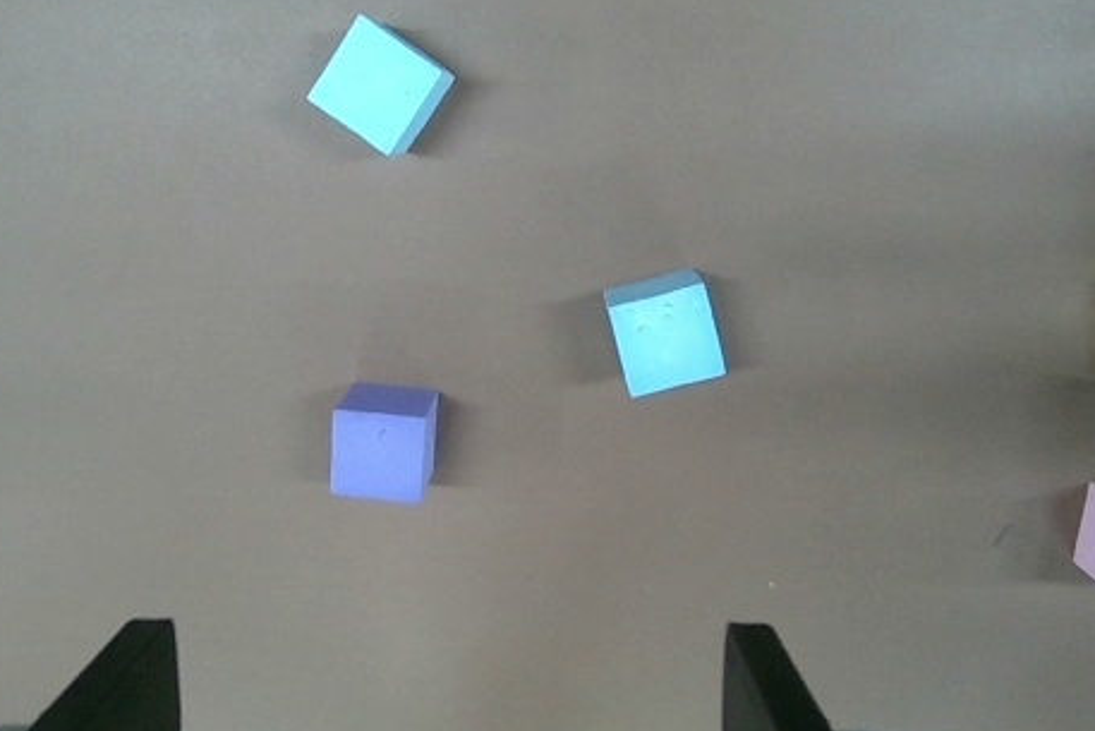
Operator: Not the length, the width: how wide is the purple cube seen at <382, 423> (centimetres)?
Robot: It measures about 6.5 cm.
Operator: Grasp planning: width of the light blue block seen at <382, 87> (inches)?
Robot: Approximately 2.6 in.
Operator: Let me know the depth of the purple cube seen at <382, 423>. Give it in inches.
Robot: That's 23.4 in.
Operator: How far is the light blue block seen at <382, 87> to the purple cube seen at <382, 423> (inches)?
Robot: The distance is about 8.2 in.
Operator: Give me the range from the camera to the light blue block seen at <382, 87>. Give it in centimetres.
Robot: That's 54.8 cm.
